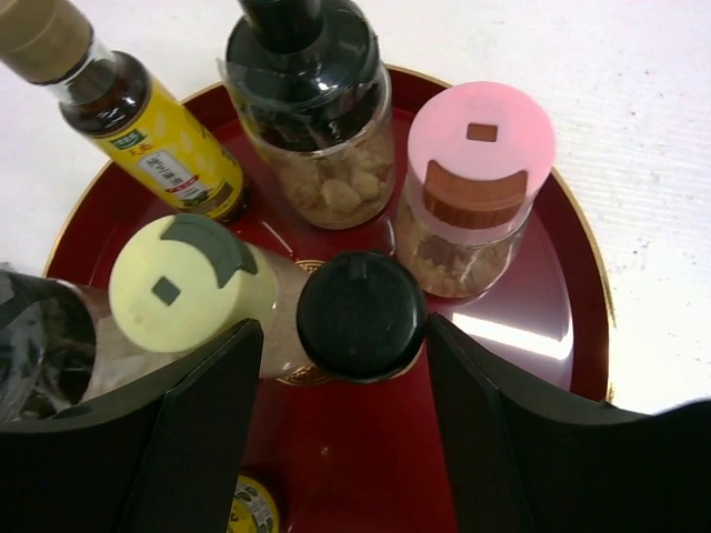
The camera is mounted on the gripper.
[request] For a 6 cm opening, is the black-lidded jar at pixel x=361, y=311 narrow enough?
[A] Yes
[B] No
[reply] [A] Yes
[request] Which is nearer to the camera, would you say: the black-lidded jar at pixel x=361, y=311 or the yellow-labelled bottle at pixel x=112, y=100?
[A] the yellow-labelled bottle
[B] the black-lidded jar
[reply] [B] the black-lidded jar
